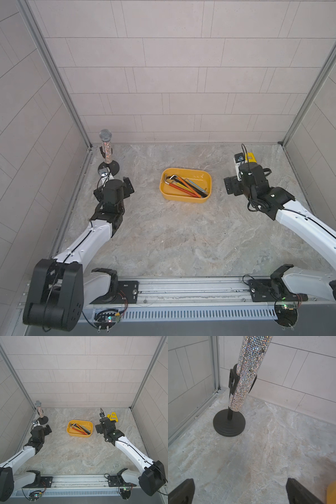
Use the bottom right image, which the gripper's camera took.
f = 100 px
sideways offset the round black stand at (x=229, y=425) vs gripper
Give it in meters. left: 0.036 m
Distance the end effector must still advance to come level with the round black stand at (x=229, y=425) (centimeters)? 22.2 cm
